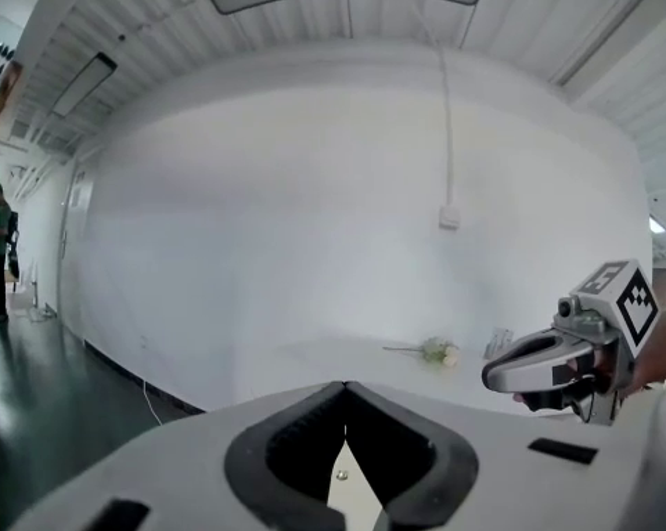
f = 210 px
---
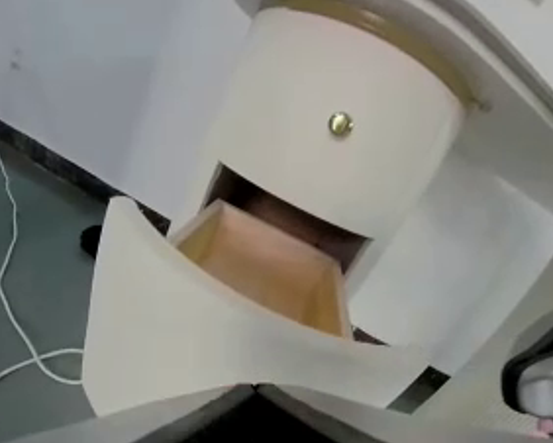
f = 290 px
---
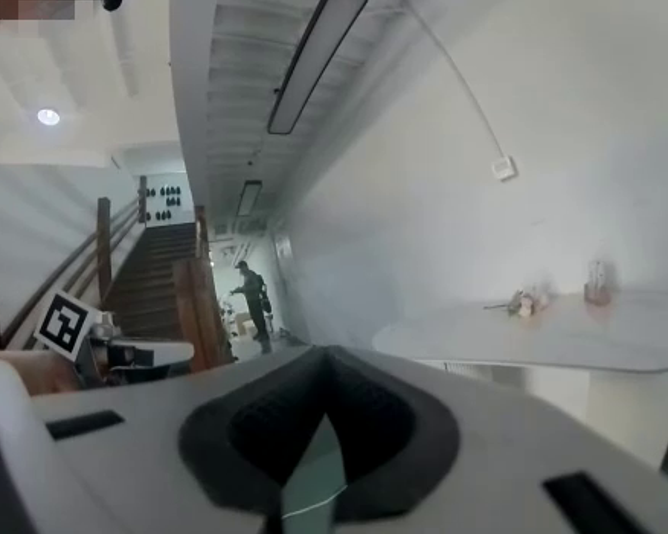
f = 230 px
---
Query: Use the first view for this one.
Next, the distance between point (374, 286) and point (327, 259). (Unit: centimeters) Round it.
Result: 25 centimetres
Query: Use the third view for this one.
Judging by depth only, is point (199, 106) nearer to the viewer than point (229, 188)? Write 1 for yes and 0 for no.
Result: 1
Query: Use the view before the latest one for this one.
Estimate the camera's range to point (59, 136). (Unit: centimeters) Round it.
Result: 105 centimetres
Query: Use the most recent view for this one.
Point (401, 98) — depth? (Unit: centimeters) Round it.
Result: 122 centimetres
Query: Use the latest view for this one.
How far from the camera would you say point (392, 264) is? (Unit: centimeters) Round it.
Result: 167 centimetres
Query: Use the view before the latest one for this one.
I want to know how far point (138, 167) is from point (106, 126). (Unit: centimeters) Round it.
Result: 21 centimetres
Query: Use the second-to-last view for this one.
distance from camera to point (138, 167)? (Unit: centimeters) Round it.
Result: 101 centimetres
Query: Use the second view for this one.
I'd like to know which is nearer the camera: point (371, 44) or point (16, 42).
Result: Point (371, 44)
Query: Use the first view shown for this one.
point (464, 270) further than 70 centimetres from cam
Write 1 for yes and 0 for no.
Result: 1
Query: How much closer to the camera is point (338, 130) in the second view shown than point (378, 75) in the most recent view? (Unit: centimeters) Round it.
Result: 97 centimetres
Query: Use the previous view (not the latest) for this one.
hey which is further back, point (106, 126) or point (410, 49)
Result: Point (106, 126)
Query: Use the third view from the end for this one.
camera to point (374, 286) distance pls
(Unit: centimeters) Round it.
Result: 92 centimetres
